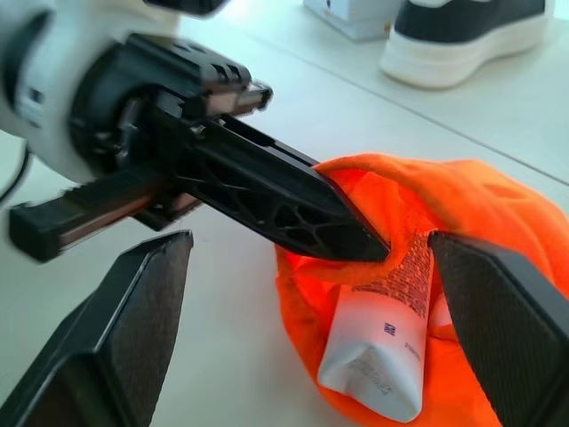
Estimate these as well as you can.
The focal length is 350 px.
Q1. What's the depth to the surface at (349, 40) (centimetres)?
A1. Approximately 41.5 cm.

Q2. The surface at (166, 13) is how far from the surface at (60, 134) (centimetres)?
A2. Just about 6.0 cm.

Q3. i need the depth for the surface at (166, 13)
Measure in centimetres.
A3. Somewhere near 13.2 cm.

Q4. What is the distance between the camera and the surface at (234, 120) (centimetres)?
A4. 12.8 cm.

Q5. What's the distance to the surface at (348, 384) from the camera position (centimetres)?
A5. 13.3 cm or so.

